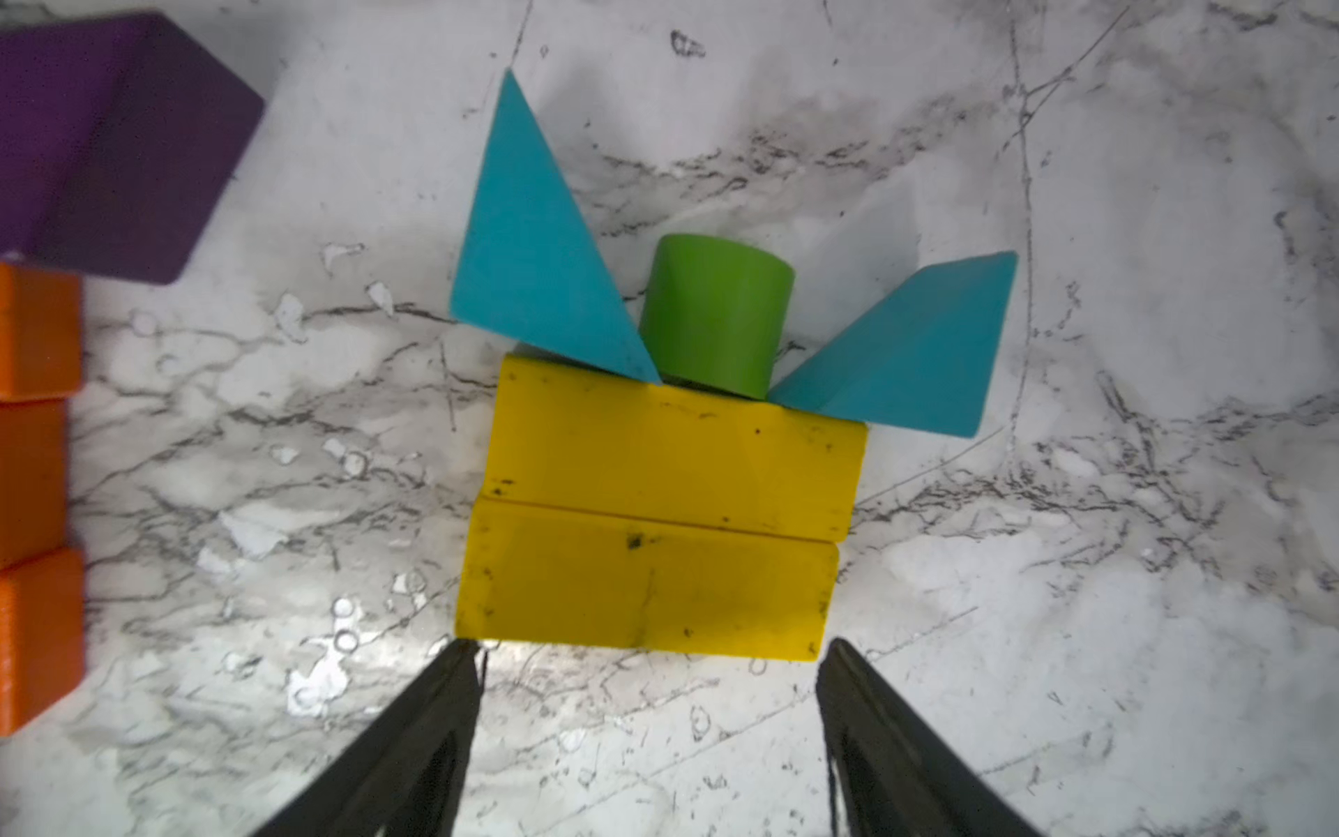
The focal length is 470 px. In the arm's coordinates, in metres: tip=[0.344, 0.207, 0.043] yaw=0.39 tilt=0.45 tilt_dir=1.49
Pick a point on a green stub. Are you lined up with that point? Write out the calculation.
Green stub: pixel (713, 319)
Going straight down, the gripper lands at: (644, 637)
Gap right in the image ≈ 0.015 m
Gap up in the image ≈ 0.068 m
Image right, in the arm's axes = (cos(yaw), sin(yaw)) = (cos(0.39), sin(0.39)) = (0.925, 0.380)
Image up, in the arm's axes = (-sin(yaw), cos(yaw)) = (-0.380, 0.925)
Move = gap right × image right + gap up × image up = 0.015 × (0.925, 0.380) + 0.068 × (-0.380, 0.925) = (-0.012, 0.069) m
New position = tip + move = (0.344, 0.207) + (-0.012, 0.069) = (0.332, 0.276) m
Length of the move = √((-0.012)² + 0.069²) = 0.070 m
Lined up (within 0.02 m)? 0.070 ≥ 0.02, so no
